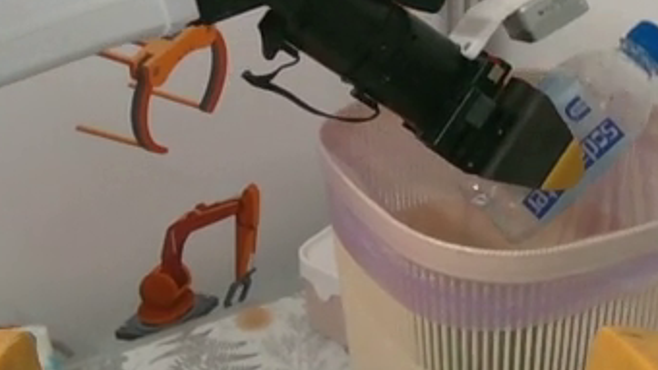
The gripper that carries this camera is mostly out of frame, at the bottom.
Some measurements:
Input: The gripper needs to line up with the blue cap; what side-to-side move does that take?
A) right by 215 millimeters
B) left by 215 millimeters
Output: A) right by 215 millimeters
Input: Robot, how far forward along the gripper's pointing direction is the blue cap from your fingertips?
A) 372 millimeters
B) 634 millimeters
Output: A) 372 millimeters
Input: I want to know the distance between the gripper fingertips and the blue-labelled bottle.
A) 412 millimeters
B) 883 millimeters
C) 192 millimeters
D) 1896 millimeters
Output: A) 412 millimeters
Input: If the hand keeps moving straight where it points, how far until the fingertips are level with the ribbed bin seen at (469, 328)?
A) 964 millimeters
B) 260 millimeters
C) 500 millimeters
D) 1855 millimeters
Output: B) 260 millimeters
Input: teleop check: sideways distance from claw to the ribbed bin?
A) left by 90 millimeters
B) right by 90 millimeters
Output: B) right by 90 millimeters
